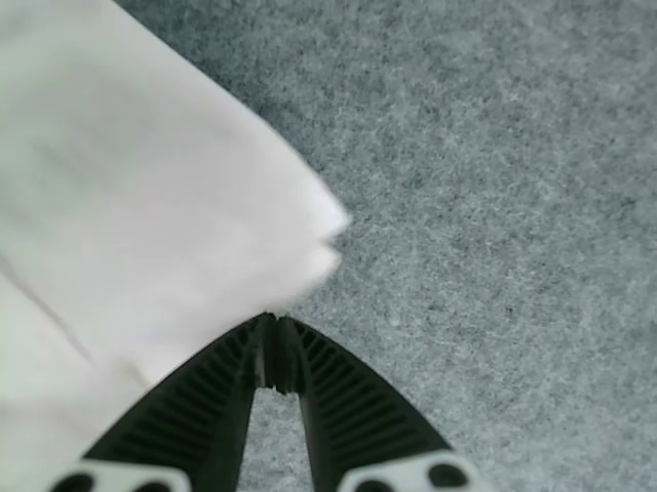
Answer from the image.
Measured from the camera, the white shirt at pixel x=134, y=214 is 5.5 inches away.
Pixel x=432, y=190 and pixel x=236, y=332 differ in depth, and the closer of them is pixel x=236, y=332.
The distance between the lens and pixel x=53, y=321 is 5.6 inches.
